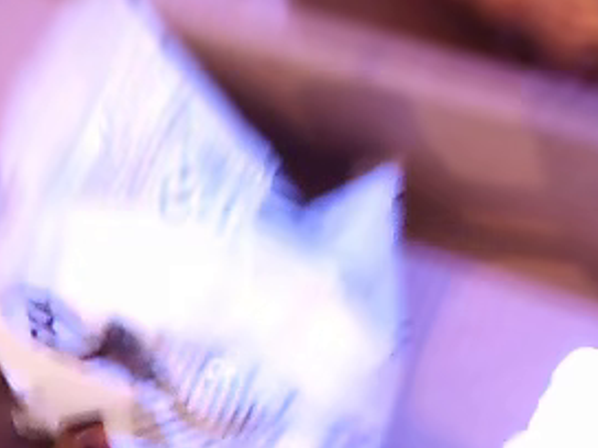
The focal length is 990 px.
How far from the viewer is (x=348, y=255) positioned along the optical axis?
0.745 ft

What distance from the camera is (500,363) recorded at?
0.250m

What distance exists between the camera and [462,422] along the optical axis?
24.5 centimetres

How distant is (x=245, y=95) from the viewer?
0.246 metres

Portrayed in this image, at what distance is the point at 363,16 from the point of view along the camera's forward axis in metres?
0.296

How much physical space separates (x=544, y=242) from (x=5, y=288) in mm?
132

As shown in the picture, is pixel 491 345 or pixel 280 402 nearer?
pixel 280 402

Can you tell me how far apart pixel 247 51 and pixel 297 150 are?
4.0 cm

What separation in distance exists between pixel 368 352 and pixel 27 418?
0.268 ft

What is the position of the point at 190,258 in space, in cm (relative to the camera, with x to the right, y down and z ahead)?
(-2.2, 0.7, 20.2)

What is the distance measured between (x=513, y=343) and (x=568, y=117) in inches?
2.76

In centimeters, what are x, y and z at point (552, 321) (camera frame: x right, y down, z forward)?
(6.4, 2.5, 25.4)

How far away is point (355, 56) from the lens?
21.8 cm

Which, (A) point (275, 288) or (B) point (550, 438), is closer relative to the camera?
(A) point (275, 288)

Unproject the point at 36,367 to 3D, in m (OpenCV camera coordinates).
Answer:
(-0.055, 0.030, 0.205)

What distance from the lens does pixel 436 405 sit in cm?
24.7

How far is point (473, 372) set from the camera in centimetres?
25.0

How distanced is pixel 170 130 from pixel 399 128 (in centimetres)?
5.3

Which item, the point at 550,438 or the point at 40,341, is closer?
the point at 40,341

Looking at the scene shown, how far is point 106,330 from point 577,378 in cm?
11.8

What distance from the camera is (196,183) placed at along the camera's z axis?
21.0 cm
